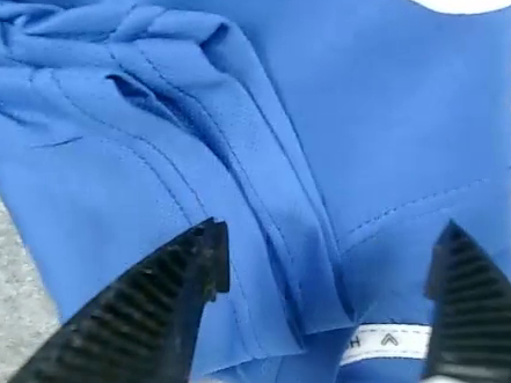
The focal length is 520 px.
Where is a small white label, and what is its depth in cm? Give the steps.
Location: (389, 337)
Edges: (383, 324), (386, 357)
Apparent span = √((386 − 383)² + (357 − 324)²) = 33 px
True span ≈ 1.1 cm
Depth = focal length × true span ÷ apparent span = 520 × 1.1 ÷ 33 = 17.3 cm
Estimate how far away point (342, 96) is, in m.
0.145
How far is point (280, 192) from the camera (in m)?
0.156
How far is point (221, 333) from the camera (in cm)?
16.7
